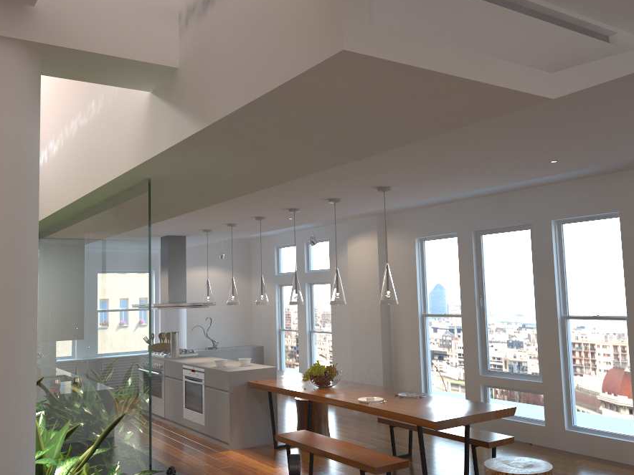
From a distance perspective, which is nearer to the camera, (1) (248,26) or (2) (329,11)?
(2) (329,11)

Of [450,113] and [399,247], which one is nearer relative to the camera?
[450,113]

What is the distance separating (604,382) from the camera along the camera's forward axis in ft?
20.3

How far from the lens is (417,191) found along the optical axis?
5686 mm

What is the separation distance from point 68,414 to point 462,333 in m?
4.72

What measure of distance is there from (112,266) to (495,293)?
481 cm

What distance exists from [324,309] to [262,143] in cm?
771

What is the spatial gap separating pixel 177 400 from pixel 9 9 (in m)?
6.52

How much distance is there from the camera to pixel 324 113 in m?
2.23

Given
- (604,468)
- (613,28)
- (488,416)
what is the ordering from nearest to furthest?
(613,28)
(488,416)
(604,468)

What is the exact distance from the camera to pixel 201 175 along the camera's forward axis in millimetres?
3283

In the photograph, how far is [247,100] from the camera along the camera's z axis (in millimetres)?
2089

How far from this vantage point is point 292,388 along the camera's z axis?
6377mm

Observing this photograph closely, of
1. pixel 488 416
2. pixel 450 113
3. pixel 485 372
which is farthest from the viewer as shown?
pixel 485 372

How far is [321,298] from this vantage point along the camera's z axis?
1026 centimetres

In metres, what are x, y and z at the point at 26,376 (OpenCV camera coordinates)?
(-1.02, 0.49, 2.23)

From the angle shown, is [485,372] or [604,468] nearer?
[604,468]

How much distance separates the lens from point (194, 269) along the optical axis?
11.4 metres

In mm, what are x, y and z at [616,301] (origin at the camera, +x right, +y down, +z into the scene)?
(2876, 613, 6132)

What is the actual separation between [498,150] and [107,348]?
2746 millimetres

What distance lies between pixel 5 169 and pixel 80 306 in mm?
2353

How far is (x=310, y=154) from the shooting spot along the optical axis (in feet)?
9.42

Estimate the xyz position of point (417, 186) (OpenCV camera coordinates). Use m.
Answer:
(0.85, -0.43, 5.42)
